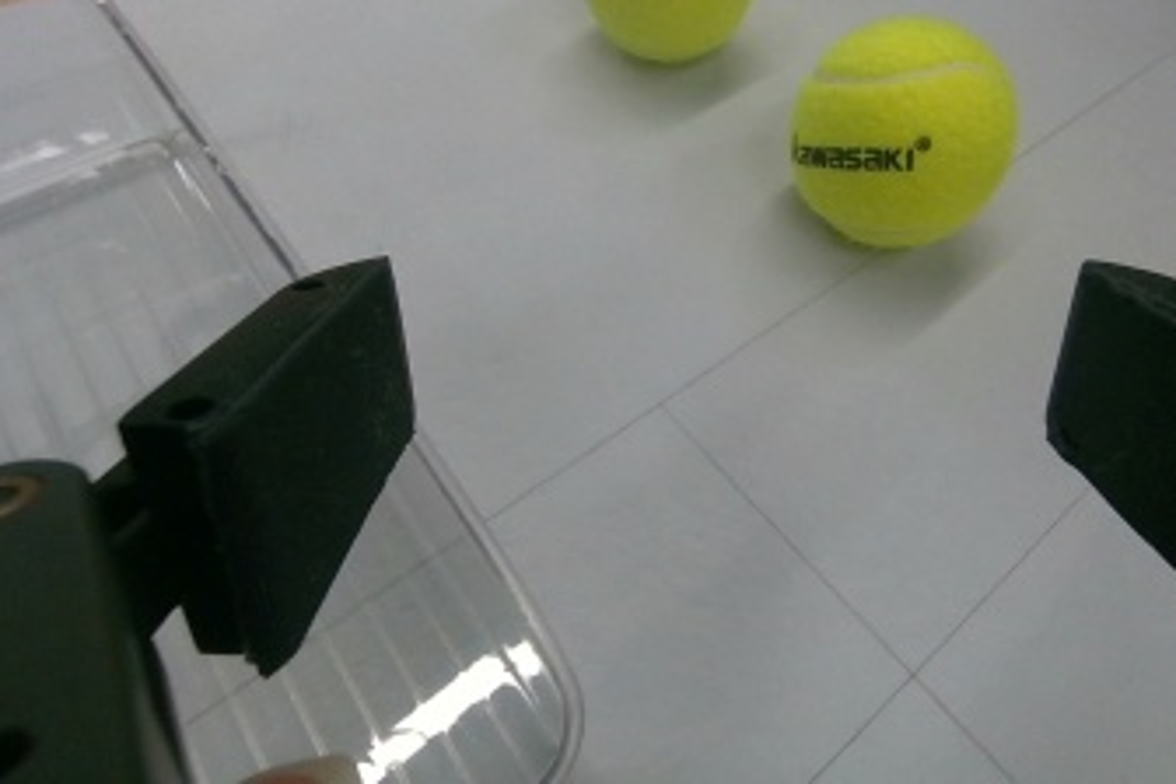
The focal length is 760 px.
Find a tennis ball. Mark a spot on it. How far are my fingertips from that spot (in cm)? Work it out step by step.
Where the fingertips would meet: pixel (715, 331), depth ≈ 10.8 cm
Tennis ball: pixel (908, 103), depth ≈ 20.0 cm
Ahead = object depth - fingertip depth = 20.0 - 10.8 = 9.2 cm
Right of the fingertips ≈ 5.5 cm
Down from the fingertips ≈ -6.4 cm
Straight-line distance = √(ahead² + right² + down²) = √(9.2² + 5.5² + (-6.4)²) = 12.5 cm
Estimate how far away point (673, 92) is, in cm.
28.5
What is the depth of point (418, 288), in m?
0.225
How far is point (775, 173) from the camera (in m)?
0.264
